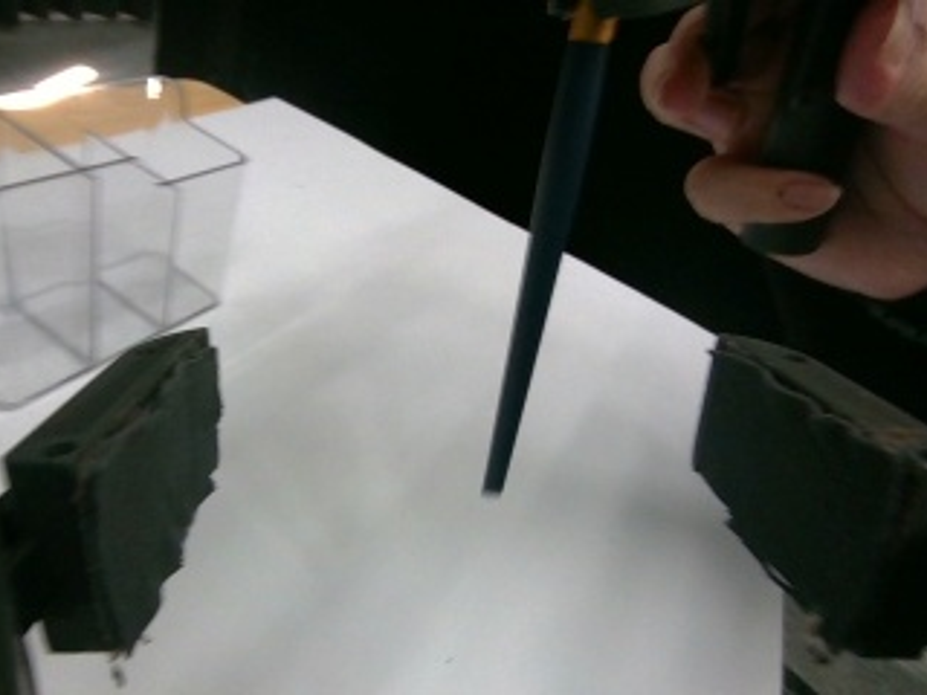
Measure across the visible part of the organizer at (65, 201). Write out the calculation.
Actual span ≈ 11.1 cm
Opposite edges: (54, 103), (83, 368)
Apparent span = √((83 - 54)² + (368 - 103)²) = 267 px
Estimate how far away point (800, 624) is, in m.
0.297
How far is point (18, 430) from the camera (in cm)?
24.9
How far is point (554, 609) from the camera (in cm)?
26.2
